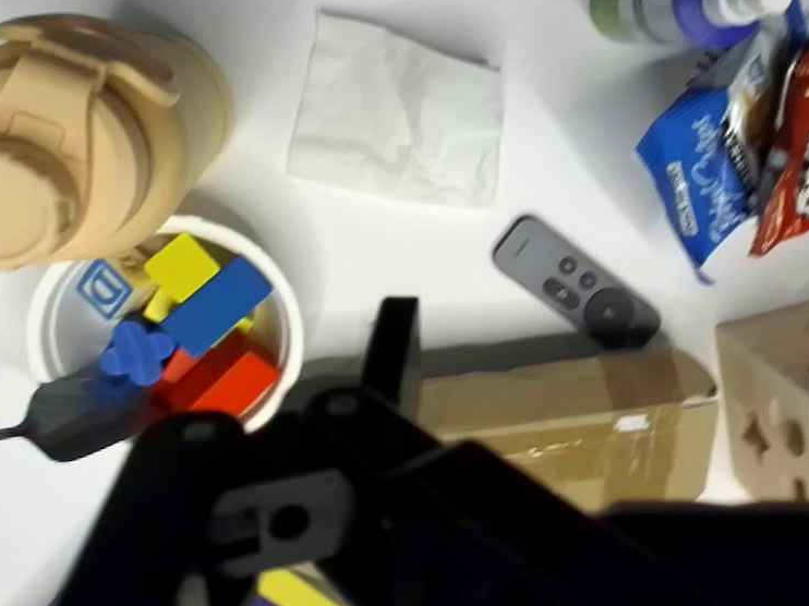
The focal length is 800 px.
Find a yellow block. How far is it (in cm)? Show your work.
Position in the image: (181, 268)
Opposite edges: (152, 257), (188, 298)
Apparent size = sqrt((188 - 152)^2 + (298 - 257)^2) = 55 px
True size: about 3.0 cm
Distance from the camera = focal length * true size / apparent size = 800 * 3.0 / 55 = 43.6 cm
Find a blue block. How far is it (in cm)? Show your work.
Position in the image: (217, 307)
Opposite edges: (176, 343), (258, 272)
Apparent size = sqrt((258 - 176)^2 + (343 - 272)^2) = 108 px
True size: about 6.1 cm
Distance from the camera = focal length * true size / apparent size = 800 * 6.1 / 108 = 45.2 cm
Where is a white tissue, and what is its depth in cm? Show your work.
Position in the image: (397, 112)
Opposite edges: (302, 93), (501, 135)
Apparent size = sqrt((501 - 302)^2 + (135 - 93)^2) = 203 px
True size: about 13.1 cm
Distance from the camera = focal length * true size / apparent size = 800 * 13.1 / 203 = 51.6 cm
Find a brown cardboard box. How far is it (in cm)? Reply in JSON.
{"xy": [559, 411], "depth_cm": 52.3}
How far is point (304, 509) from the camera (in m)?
0.115
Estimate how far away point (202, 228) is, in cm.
45.7
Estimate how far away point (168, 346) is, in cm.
47.7
